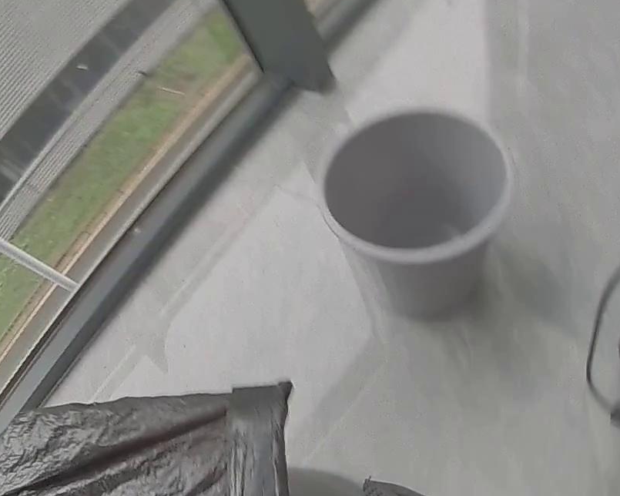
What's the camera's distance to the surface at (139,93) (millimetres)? 733 mm.
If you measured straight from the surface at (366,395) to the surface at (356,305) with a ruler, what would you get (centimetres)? 14.7 cm.
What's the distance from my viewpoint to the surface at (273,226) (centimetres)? 79.1 cm.
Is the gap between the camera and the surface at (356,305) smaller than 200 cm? Yes.
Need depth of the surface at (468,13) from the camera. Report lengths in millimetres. 960 mm.
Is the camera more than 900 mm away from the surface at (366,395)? No.
